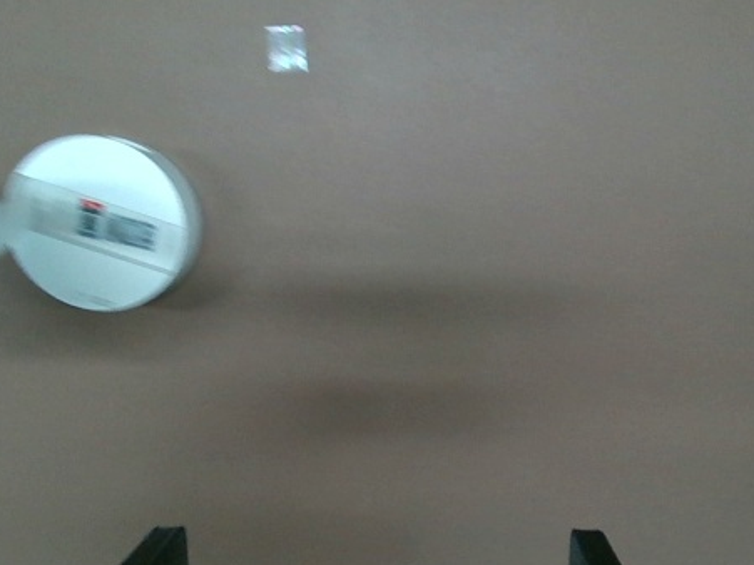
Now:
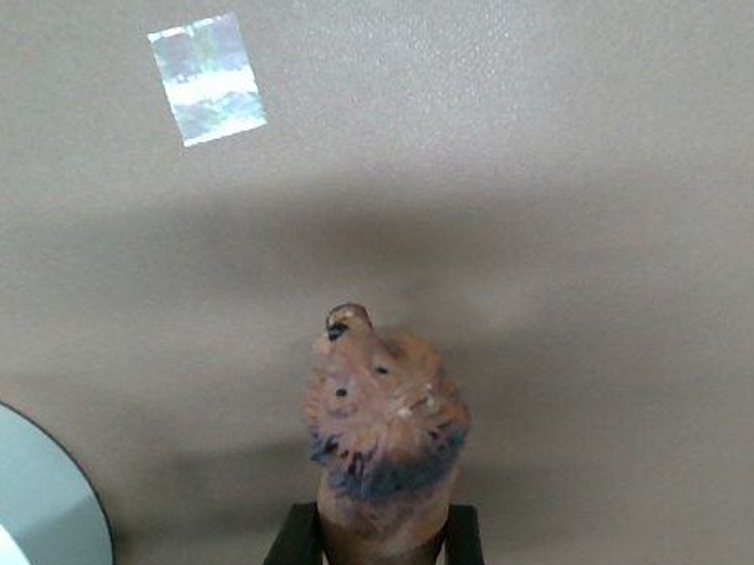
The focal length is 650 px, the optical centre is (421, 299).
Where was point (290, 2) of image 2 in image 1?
[327, 28]
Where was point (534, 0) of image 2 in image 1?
[419, 48]
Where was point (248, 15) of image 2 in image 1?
[310, 30]
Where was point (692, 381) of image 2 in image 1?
[461, 218]
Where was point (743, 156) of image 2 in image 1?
[493, 126]
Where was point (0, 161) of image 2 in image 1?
[202, 63]
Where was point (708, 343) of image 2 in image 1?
[469, 202]
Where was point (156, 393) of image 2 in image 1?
[238, 171]
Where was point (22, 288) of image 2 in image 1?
[196, 115]
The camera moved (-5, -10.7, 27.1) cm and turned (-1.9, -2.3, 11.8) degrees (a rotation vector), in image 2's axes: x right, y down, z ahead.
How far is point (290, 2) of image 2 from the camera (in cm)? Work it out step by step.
In image 1: (327, 28)
Lens distortion: small
Corrected for the turn = (327, 28) rotated by (1.9, 2.3, -11.8) degrees = (296, 27)
Disparity in y = 27 - 2 = 25 px
Pixels from centre = 27 - 299 = -272 px
Depth = (focal length * move down - pixels from centre * move ahead) / disparity = (650 * (-10.7) - (-272) * 27.1) / 25 = (-6955 - (-7371.2)) / 25 = 416.2 / 25 = 16.6 cm
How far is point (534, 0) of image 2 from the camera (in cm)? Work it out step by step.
In image 1: (419, 48)
Lens distortion: small
Corrected for the turn = (419, 48) rotated by (1.9, 2.3, -11.8) degrees = (391, 26)
Disparity in x = 391 - 534 = -143 px
Pixels from centre = 391 - 421 = -30 px
Depth = (focal length * move right - pixels from centre * move ahead) / disparity = (650 * (-5) - (-30) * 27.1) / (-143) = (-3250 - (-813)) / (-143) = -2437 / (-143) = 17.0 cm
